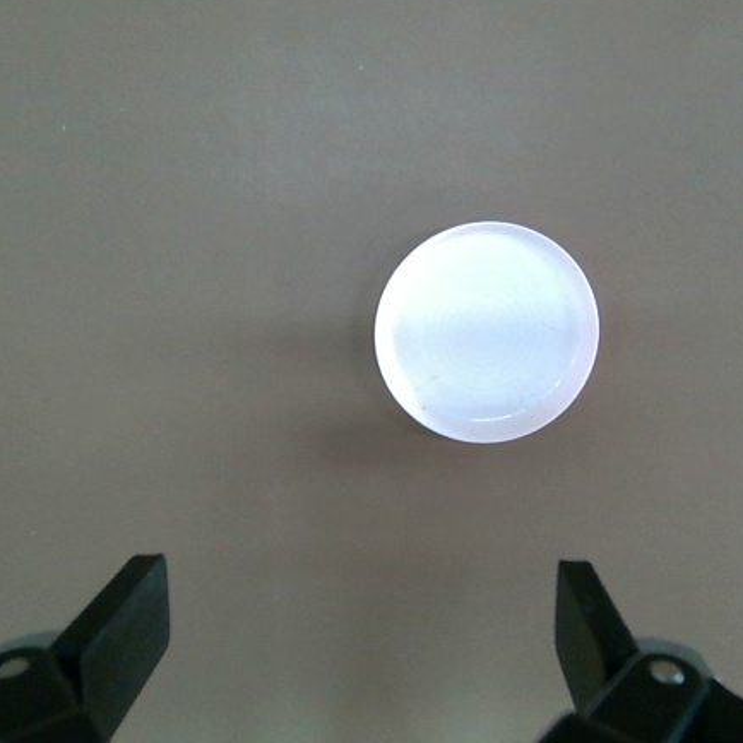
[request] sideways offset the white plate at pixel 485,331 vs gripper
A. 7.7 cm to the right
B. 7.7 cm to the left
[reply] A.
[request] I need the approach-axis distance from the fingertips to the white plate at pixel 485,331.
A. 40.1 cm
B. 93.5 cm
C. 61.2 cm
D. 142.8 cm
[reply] A.
